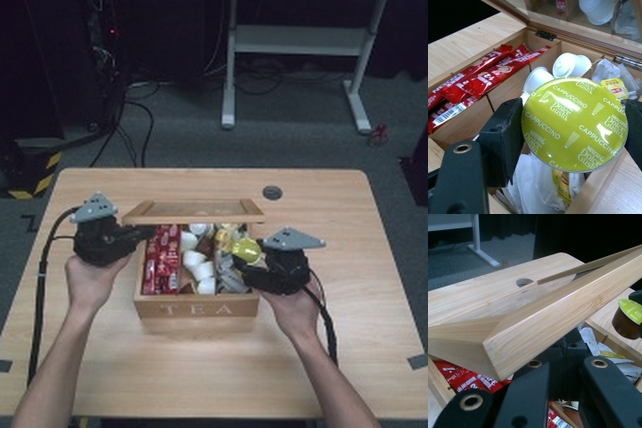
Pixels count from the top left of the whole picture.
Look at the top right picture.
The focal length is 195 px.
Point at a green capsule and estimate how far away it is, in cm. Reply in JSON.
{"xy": [574, 122], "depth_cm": 8.3}
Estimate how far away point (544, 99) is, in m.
0.090
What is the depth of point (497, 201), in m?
0.137
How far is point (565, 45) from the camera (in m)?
0.284
